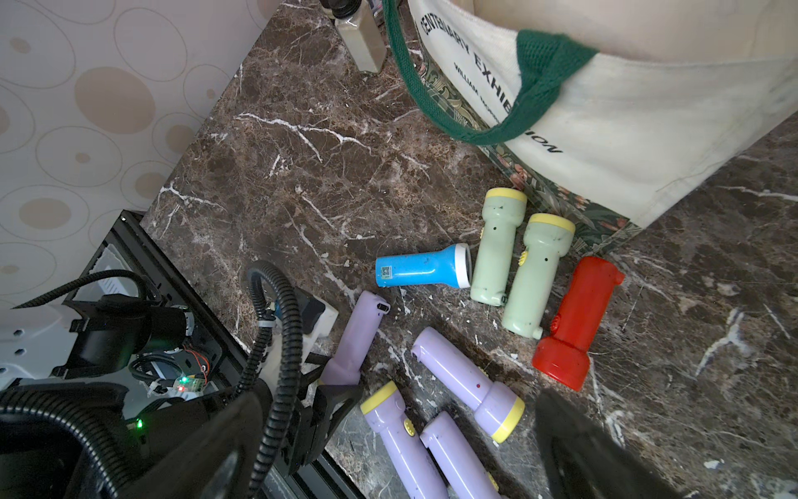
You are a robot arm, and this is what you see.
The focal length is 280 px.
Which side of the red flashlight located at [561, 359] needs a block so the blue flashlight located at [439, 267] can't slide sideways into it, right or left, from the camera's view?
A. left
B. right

A.

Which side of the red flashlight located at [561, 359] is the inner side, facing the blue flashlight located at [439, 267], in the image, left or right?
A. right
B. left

B.

